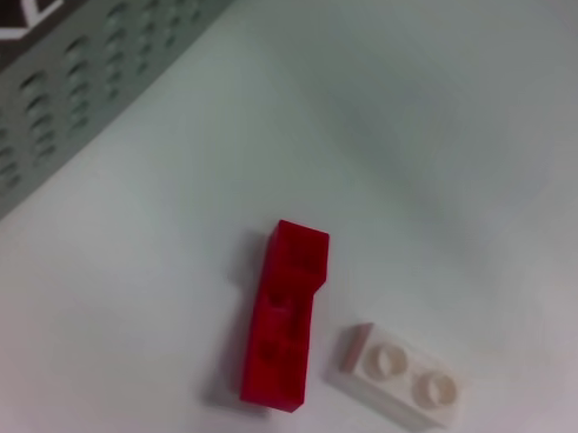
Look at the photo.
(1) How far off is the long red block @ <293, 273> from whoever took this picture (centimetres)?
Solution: approximately 19.5 cm
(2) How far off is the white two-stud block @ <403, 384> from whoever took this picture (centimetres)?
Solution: approximately 19.6 cm
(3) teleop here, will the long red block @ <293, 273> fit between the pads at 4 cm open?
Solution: yes
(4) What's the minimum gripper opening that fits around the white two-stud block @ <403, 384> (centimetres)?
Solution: approximately 2.1 cm
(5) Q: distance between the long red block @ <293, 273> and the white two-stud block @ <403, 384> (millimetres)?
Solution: approximately 42 mm
